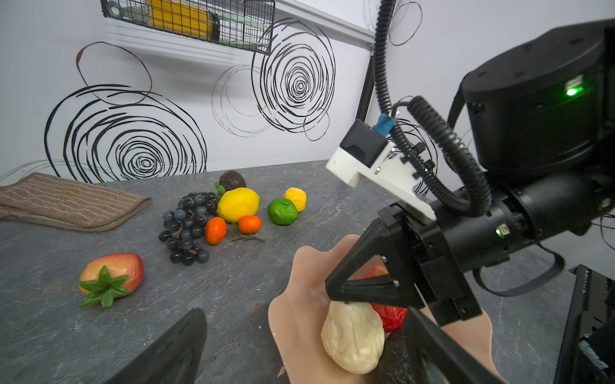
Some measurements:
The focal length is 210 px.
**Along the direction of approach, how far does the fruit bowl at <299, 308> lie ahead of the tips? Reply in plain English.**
In the pointing direction, the distance still to close between the jaws and the fruit bowl at <299, 308> is 4.5 inches.

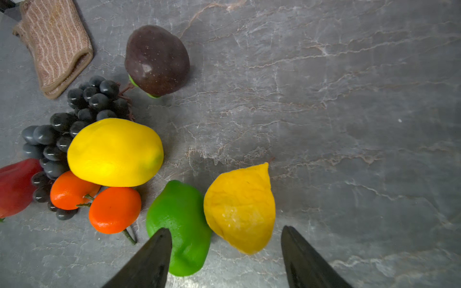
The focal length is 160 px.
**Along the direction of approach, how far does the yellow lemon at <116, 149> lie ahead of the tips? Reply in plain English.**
In the pointing direction, the distance still to close between the jaws and the yellow lemon at <116, 149> is 2.1 inches.

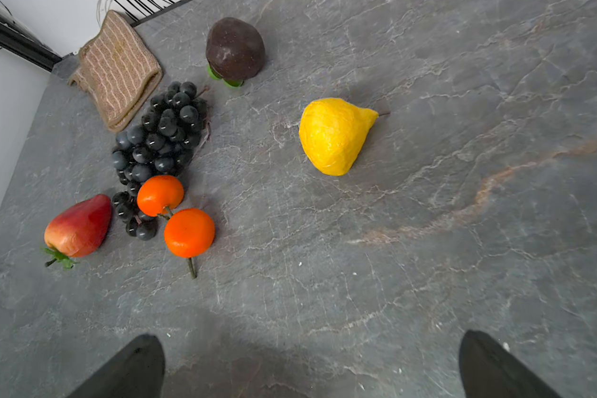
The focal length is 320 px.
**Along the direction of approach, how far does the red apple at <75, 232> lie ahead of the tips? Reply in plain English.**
In the pointing direction, the distance still to close between the jaws and the red apple at <75, 232> is 9.0 inches.

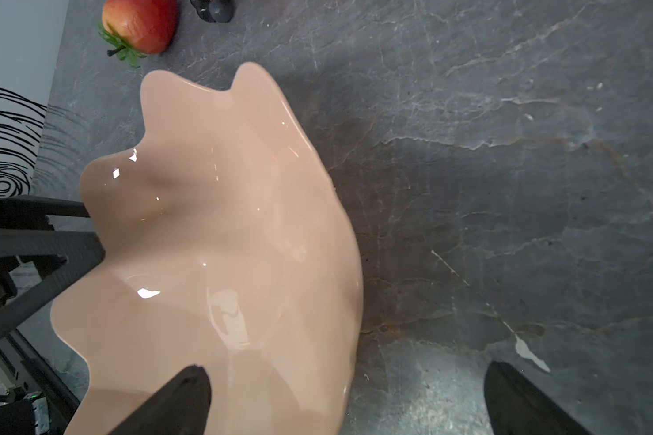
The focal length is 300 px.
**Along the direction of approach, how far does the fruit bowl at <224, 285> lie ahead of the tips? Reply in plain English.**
In the pointing direction, the distance still to close between the jaws and the fruit bowl at <224, 285> is 4.2 inches.

